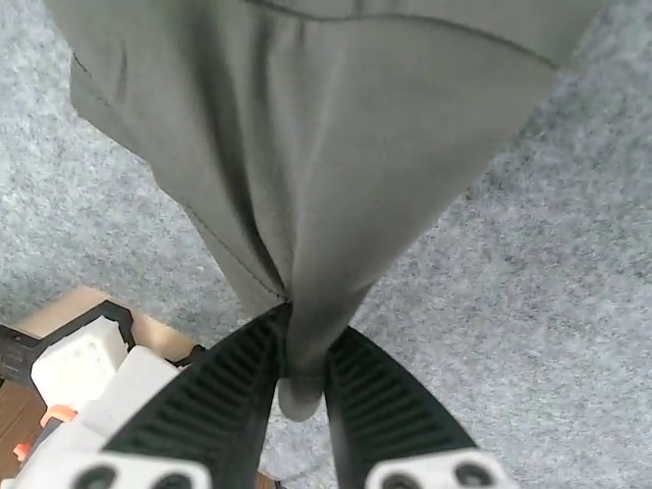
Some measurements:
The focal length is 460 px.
<question>Could you work out the distance between pixel <73, 468> and pixel <139, 57> in millimeters? No need to be exact. Reply in plain English.</question>
<answer>Between pixel <73, 468> and pixel <139, 57>, the distance is 126 mm.</answer>
<question>So how far away from us is pixel <139, 57> in this picture in millimeters? No need to be exact. Reply in plain English.</question>
<answer>The camera sees pixel <139, 57> at a depth of 149 mm.</answer>
<question>Next: pixel <73, 468> or pixel <127, 344>, which is closer to the camera? Reply in plain English.</question>
<answer>Out of pixel <73, 468> and pixel <127, 344>, closest to the camera is pixel <73, 468>.</answer>
<question>What's the z-distance of pixel <420, 410> from the camera in millimeters? No need to be exact. Reply in plain English.</question>
<answer>The z-distance from the camera to pixel <420, 410> is 92 mm.</answer>
<question>What depth would a depth sensor at the camera report for pixel <502, 188> in millimeters? No need to be exact. Reply in plain English.</question>
<answer>Pixel <502, 188> is at a depth of 184 mm.</answer>
<question>depth of pixel <156, 221>
In millimeters, please. No need to be exact. Reply in plain English.</question>
<answer>The camera sees pixel <156, 221> at a depth of 209 mm.</answer>
<question>camera to pixel <220, 352> distance pls
In millimeters, please. No need to be exact. Reply in plain English.</question>
<answer>The distance from the camera to pixel <220, 352> comes out to 108 mm.</answer>
